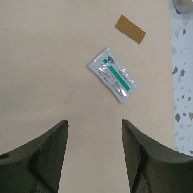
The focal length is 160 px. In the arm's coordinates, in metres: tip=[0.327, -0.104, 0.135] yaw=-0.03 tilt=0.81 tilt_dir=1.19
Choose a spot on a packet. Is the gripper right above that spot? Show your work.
Packet: at (112, 74)
Going straight down, the gripper lands at: (72, 103)
Gap right in the picture ≈ 0.069 m
Gap up in the picture ≈ 0.049 m
Picture right, in the arm's axes = (cos(yaw), sin(yaw)) = (cos(-0.03), sin(-0.03)) = (1.000, -0.030)
Picture up, in the arm's axes = (-sin(yaw), cos(yaw)) = (0.030, 1.000)
Move = gap right * picture right + gap up * picture up = 0.069 * (1.000, -0.030) + 0.049 * (0.030, 1.000) = (0.070, 0.047) m
Target = tip + move = (0.327, -0.104) + (0.070, 0.047) = (0.397, -0.057) m
Distance to move = sqrt(0.070^2 + 0.047^2) = 0.084 m
Lined up (within 0.02 m)? 0.084 >= 0.02, so no
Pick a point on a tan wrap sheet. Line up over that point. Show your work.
Tan wrap sheet: at (32, 57)
Going straight down, the gripper lands at: (72, 103)
Gap right in the picture ≈ -0.058 m
Gap up in the picture ≈ 0.071 m
Picture right, in the arm's axes = (cos(yaw), sin(yaw)) = (cos(-0.03), sin(-0.03)) = (1.000, -0.030)
Picture up, in the arm's axes = (-sin(yaw), cos(yaw)) = (0.030, 1.000)
Move = gap right * picture right + gap up * picture up = -0.058 * (1.000, -0.030) + 0.071 * (0.030, 1.000) = (-0.056, 0.073) m
Target = tip + move = (0.327, -0.104) + (-0.056, 0.073) = (0.271, -0.031) m
Distance to move = sqrt((-0.056)^2 + 0.073^2) = 0.092 m
Lined up to begin with (within 0.02 m)? 0.092 >= 0.02, so no
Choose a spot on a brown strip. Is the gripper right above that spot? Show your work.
Brown strip: at (130, 29)
Going straight down, the gripper lands at: (72, 103)
Gap right in the picture ≈ 0.103 m
Gap up in the picture ≈ 0.130 m
Picture right, in the arm's axes = (cos(yaw), sin(yaw)) = (cos(-0.03), sin(-0.03)) = (1.000, -0.030)
Picture up, in the arm's axes = (-sin(yaw), cos(yaw)) = (0.030, 1.000)
Move = gap right * picture right + gap up * picture up = 0.103 * (1.000, -0.030) + 0.130 * (0.030, 1.000) = (0.107, 0.127) m
Target = tip + move = (0.327, -0.104) + (0.107, 0.127) = (0.434, 0.023) m
Distance to move = sqrt(0.107^2 + 0.127^2) = 0.166 m
Lined up (within 0.02 m)? 0.166 >= 0.02, so no
